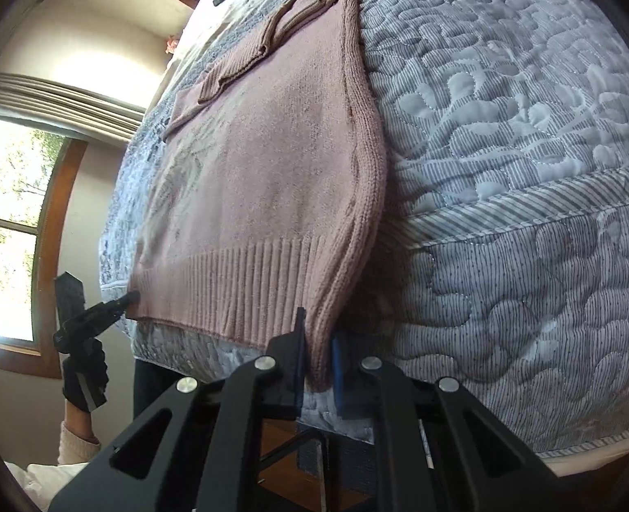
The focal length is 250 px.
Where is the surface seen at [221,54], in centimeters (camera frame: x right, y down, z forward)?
(-24.3, -51.8, 45.9)

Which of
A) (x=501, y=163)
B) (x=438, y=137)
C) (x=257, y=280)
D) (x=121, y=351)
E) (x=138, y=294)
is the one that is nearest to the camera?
(x=501, y=163)

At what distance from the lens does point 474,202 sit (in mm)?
95

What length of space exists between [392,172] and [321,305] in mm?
80

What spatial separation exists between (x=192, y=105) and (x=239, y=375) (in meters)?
0.516

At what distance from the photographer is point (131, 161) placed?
0.705 metres

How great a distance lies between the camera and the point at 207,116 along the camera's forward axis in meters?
0.324

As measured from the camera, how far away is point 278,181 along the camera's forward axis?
17.8 cm

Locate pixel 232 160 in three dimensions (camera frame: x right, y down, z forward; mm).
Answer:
(-79, -91, 220)

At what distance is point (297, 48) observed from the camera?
206mm

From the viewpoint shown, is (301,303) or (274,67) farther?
(274,67)

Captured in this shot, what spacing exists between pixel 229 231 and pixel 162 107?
820 mm

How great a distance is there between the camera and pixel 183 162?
1.038ft

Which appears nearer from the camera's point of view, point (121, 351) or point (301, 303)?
point (301, 303)

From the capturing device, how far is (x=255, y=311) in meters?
0.174

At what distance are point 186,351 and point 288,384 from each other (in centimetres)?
25.1

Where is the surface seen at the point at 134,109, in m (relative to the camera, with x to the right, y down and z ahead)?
(-1.194, -0.964, 1.120)

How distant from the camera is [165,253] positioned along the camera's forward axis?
29.7cm

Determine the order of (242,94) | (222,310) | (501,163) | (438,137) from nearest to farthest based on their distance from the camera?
(501,163) → (438,137) → (222,310) → (242,94)

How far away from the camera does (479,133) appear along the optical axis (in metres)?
0.093

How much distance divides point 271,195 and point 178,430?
0.530 feet

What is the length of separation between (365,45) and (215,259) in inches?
8.78

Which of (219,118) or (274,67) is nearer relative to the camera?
(274,67)
